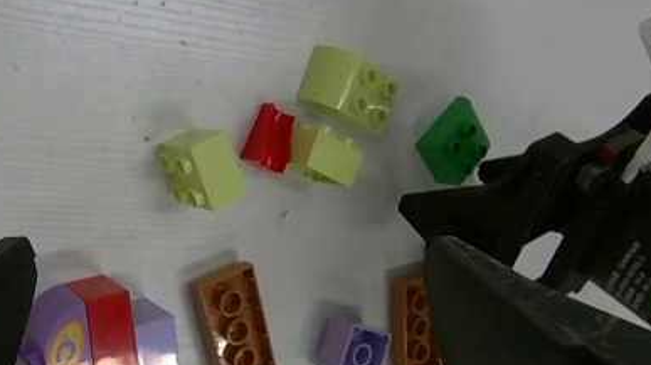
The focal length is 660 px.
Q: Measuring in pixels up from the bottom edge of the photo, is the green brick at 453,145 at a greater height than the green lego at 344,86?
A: No.
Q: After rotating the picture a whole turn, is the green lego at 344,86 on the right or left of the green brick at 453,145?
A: Left.
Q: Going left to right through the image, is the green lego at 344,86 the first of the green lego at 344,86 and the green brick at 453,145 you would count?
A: Yes.
